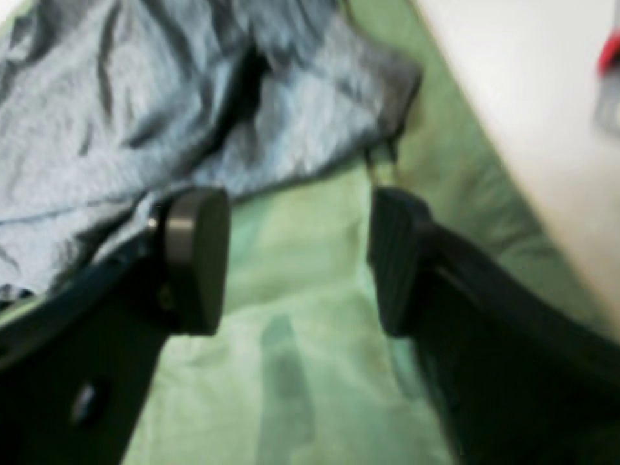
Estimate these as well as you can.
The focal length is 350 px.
**Question:** From this vantage point, how far off is the T-shirt located at [75, 129]?
**Answer:** The camera is 27.5 cm from the T-shirt located at [75, 129].

**Question:** Which one's nearer, the spot at pixel [267, 286] or the spot at pixel [162, 73]?
**Answer:** The spot at pixel [267, 286] sits closer.

**Question:** How far off is the spot at pixel [150, 356] from whoever took this picture?
**Answer:** About 8.2 cm.

**Question:** how far the spot at pixel [290, 325] from the T-shirt located at [75, 129]
**Answer:** Around 24.9 cm, point to point.

**Question:** Tell me how far into the scene the spot at pixel [431, 129] sits, measured from the camera.
**Answer:** It's 15.0 cm away.

**Question:** How far are the spot at pixel [278, 157] and the spot at pixel [17, 44] from each other?
**Answer:** About 38.8 cm apart.

